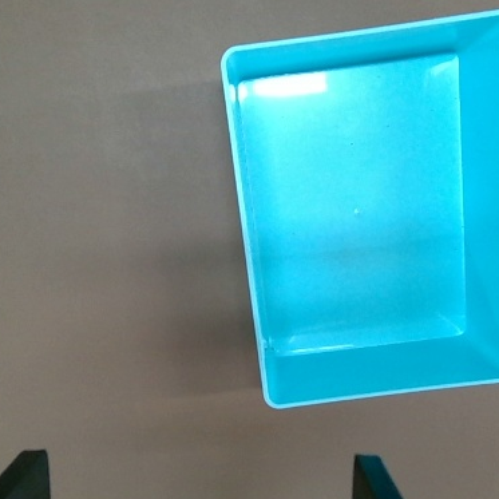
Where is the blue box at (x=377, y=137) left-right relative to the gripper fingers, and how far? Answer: right by 15.2 cm
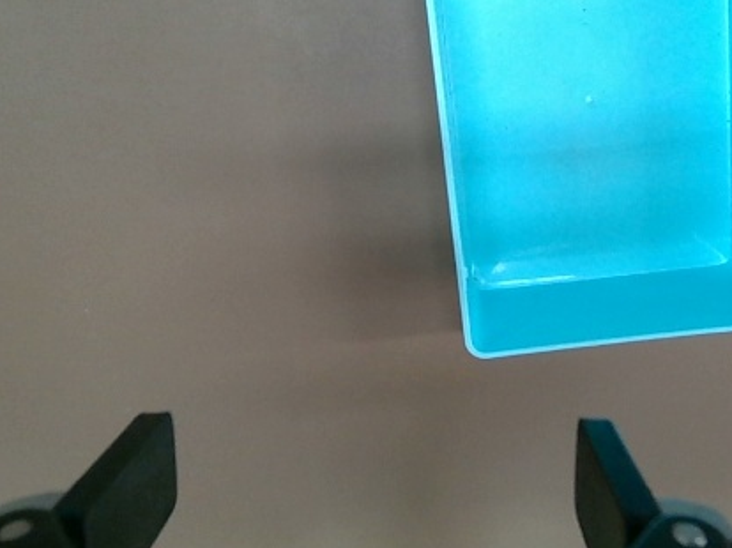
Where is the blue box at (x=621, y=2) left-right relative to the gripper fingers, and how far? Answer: right by 16.2 cm
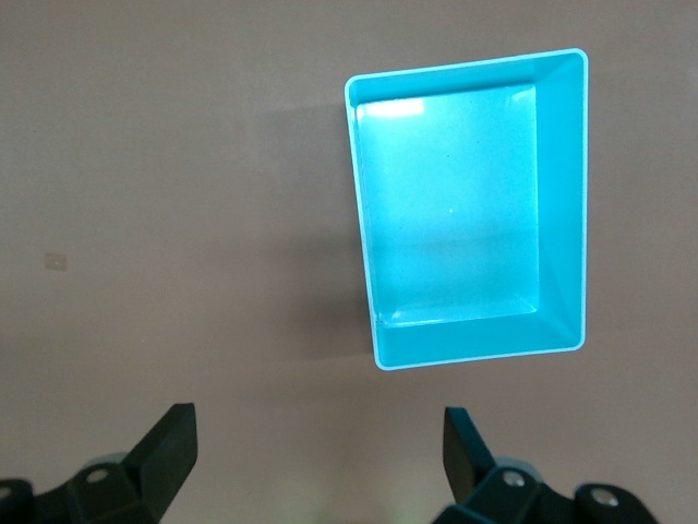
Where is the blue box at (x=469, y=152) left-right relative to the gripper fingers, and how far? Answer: right by 16.0 cm
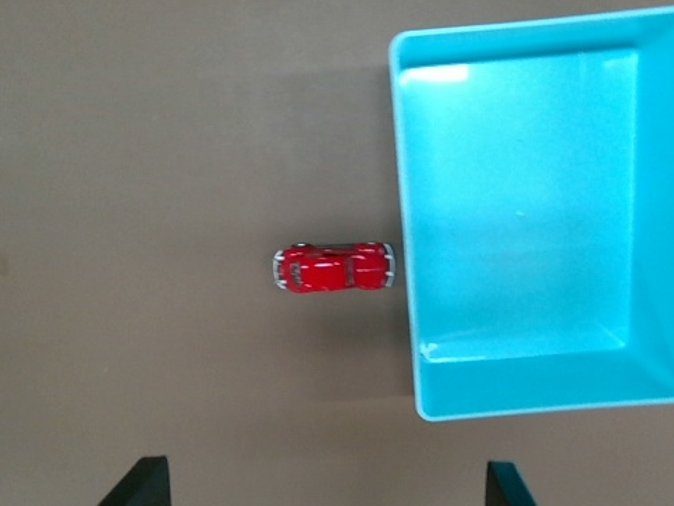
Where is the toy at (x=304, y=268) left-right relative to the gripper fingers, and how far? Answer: left by 4.6 cm
